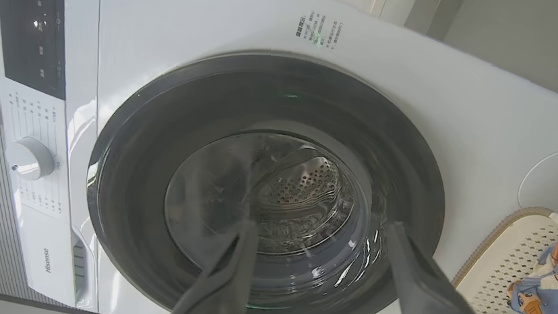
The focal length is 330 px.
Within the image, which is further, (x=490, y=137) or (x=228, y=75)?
(x=490, y=137)

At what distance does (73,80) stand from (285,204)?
1.045 feet

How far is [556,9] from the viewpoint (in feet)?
2.149

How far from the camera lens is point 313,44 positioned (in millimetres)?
390

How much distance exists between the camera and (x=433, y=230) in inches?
17.18

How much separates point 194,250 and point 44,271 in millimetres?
266

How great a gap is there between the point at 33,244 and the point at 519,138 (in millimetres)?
745

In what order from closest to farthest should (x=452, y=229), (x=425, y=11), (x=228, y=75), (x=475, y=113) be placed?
(x=228, y=75)
(x=475, y=113)
(x=452, y=229)
(x=425, y=11)

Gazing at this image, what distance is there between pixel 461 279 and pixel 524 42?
561 millimetres

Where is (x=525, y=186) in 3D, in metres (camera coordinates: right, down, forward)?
(0.360, 0.041, 0.450)

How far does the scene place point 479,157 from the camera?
0.434 m

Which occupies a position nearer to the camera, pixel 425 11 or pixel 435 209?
pixel 435 209

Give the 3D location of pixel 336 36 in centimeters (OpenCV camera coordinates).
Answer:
(6.4, -13.2, 38.5)

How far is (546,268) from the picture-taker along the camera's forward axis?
0.415 meters

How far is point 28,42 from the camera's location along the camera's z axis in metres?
0.414

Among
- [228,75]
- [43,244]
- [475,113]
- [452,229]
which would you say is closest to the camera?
[228,75]

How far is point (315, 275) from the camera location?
1.828 ft

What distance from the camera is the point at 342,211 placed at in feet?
1.729

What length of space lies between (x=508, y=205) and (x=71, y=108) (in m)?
0.610

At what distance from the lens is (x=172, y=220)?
503mm

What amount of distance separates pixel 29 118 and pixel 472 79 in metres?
0.550

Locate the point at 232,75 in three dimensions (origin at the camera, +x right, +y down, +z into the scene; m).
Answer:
(-0.047, -0.081, 0.358)
